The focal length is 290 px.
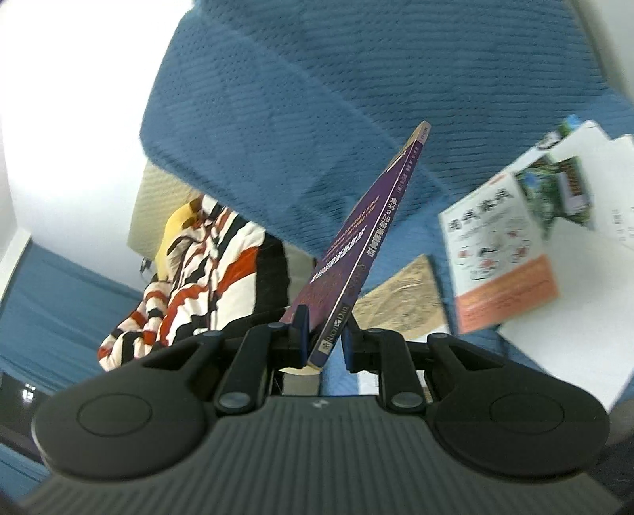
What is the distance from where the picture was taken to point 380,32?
10.83 inches

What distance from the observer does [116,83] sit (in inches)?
46.76

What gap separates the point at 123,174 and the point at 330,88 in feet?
6.239

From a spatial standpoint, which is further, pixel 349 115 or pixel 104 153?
pixel 104 153

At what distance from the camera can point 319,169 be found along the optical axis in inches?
19.27

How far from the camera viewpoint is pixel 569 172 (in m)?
0.277

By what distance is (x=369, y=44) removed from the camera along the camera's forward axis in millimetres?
287

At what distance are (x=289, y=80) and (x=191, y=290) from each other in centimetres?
81.1

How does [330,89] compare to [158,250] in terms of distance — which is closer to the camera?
[330,89]

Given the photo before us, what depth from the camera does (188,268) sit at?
116.2 cm

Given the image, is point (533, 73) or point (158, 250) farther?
point (158, 250)

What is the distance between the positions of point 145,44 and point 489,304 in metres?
1.765

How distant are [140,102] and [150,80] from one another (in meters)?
0.163

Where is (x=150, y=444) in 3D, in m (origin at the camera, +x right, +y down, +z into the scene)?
(-0.032, 0.036, 0.038)

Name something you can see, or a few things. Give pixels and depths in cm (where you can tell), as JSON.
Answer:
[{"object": "book", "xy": [357, 246]}, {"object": "striped cloth", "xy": [190, 273], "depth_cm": 114.0}]

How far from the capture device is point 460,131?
0.353 metres

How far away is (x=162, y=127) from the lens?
17.48 inches

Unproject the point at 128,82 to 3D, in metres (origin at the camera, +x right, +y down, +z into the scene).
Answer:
(-1.090, -0.932, 1.194)
